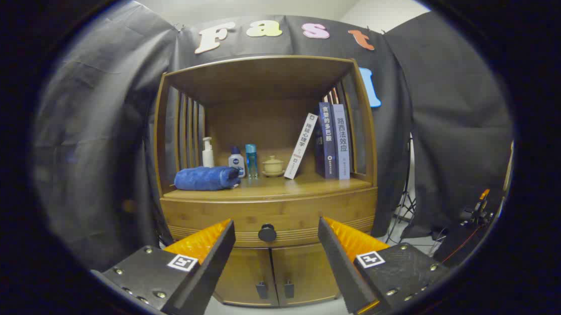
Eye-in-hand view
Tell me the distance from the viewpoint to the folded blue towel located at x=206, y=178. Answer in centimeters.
38.8 cm
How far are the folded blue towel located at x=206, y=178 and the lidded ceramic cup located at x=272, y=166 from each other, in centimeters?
26.1 cm
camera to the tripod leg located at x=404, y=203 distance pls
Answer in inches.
37.2 in
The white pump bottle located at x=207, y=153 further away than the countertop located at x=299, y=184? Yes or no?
Yes
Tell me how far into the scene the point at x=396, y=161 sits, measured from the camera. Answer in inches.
31.9 in
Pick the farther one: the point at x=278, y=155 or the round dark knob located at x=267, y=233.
The point at x=278, y=155
